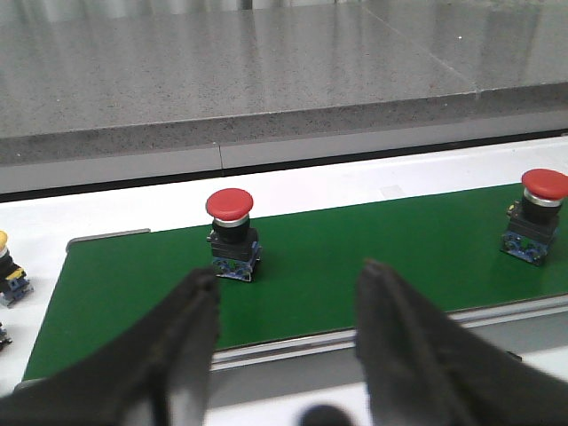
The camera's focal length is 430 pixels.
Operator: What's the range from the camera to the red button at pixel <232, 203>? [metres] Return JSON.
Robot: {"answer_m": 0.34}
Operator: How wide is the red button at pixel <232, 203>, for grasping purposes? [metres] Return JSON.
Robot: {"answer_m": 0.04}
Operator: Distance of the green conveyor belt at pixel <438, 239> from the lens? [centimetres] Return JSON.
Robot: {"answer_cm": 41}
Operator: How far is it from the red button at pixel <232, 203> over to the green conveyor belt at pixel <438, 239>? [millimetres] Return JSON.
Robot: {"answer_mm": 200}
